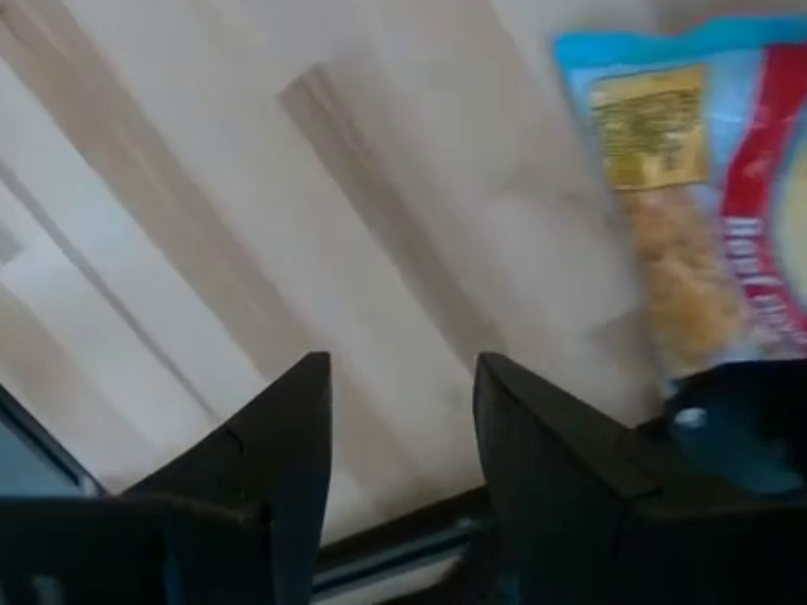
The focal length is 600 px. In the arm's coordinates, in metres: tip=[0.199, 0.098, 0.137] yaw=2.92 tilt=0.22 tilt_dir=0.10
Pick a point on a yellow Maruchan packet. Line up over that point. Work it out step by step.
Yellow Maruchan packet: at (756, 116)
Spot straight below the gripper: (451, 176)
Offset right in the image ≈ 0.086 m
Offset up in the image ≈ 0.036 m
Image right, in the arm's axes = (cos(yaw), sin(yaw)) = (cos(2.92), sin(2.92)) = (-0.976, 0.220)
Image up, in the arm's axes = (-sin(yaw), cos(yaw)) = (-0.220, -0.976)
Move = offset right * image right + offset up * image up = 0.086 * (-0.976, 0.220) + 0.036 * (-0.220, -0.976) = (-0.092, -0.016) m
Goal = tip + move = (0.199, 0.098) + (-0.092, -0.016) = (0.107, 0.082) m
Distance to move = sqrt((-0.092)^2 + (-0.016)^2) = 0.093 m
Lined up before the move (within 0.02 m)? 0.093 >= 0.02, so no
